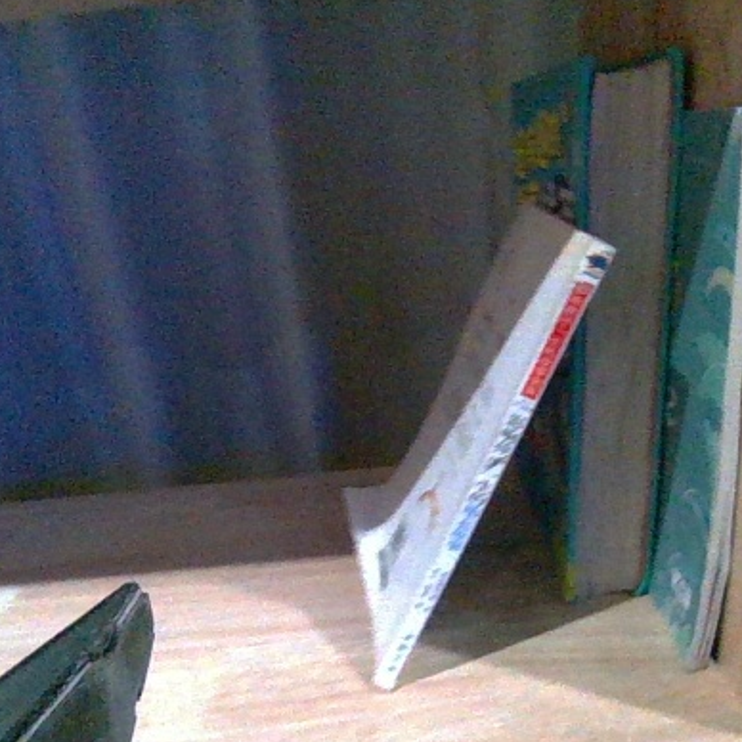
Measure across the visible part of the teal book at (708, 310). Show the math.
Actual size: about 21.9 cm
Opposite edges: (685, 664), (722, 112)
Apparent size = sqrt((722 - 685)^2 + (664 - 112)^2) = 553 px
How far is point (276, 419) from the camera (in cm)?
67.1
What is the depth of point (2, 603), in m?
0.451
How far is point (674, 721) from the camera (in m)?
0.304
